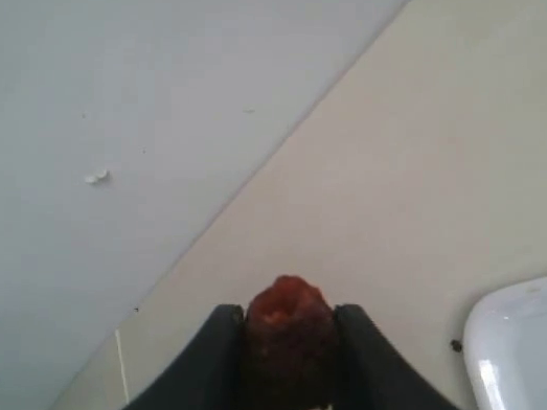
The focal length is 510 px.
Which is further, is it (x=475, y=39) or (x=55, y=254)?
(x=55, y=254)

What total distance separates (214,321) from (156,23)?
0.589 feet

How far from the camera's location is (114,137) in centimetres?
32.4

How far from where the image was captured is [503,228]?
0.232 meters

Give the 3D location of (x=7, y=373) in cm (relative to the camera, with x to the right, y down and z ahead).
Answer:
(-46.6, 29.7, 93.1)

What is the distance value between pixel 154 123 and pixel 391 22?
0.153 meters

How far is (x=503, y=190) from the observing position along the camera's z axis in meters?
0.232

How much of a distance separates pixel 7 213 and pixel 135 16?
213 mm

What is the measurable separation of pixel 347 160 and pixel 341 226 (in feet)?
0.142

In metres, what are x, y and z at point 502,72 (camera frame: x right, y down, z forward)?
(0.103, -0.059, 0.230)

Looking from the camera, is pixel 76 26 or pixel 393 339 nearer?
pixel 76 26

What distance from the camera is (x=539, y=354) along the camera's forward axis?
8.54 inches

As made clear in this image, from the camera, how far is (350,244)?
328mm

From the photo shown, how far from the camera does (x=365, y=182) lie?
1.026 ft

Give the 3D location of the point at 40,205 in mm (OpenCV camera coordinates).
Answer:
(-169, 0, 381)

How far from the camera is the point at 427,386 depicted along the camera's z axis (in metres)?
0.083

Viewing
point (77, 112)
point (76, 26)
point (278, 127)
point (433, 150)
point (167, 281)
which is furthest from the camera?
point (167, 281)

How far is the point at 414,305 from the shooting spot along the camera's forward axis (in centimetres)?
28.2

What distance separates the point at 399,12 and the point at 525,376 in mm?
195

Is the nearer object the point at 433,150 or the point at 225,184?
the point at 433,150

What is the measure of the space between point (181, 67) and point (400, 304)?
17.8 centimetres

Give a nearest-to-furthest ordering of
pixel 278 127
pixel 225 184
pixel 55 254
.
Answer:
1. pixel 278 127
2. pixel 225 184
3. pixel 55 254

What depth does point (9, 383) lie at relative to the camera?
3.348ft
